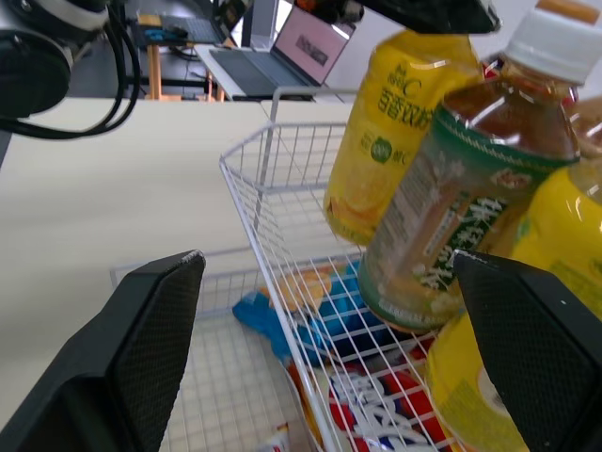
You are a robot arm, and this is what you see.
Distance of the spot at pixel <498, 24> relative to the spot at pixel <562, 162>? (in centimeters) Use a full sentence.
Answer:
The distance of the spot at pixel <562, 162> from the spot at pixel <498, 24> is about 6.8 centimeters.
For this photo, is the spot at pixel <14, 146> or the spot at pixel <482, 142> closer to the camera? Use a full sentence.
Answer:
Comparing the spot at pixel <14, 146> and the spot at pixel <482, 142>, the smaller distance from the camera belongs to the spot at pixel <482, 142>.
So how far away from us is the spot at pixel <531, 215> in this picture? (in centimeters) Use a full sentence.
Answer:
From the viewpoint of this photo, the spot at pixel <531, 215> is 12.3 centimeters away.
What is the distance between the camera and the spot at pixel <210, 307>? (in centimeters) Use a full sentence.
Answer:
The depth of the spot at pixel <210, 307> is 35.6 centimeters.
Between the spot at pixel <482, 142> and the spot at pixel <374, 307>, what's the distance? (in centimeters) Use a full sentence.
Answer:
From the spot at pixel <482, 142> to the spot at pixel <374, 307> it is 10.3 centimeters.
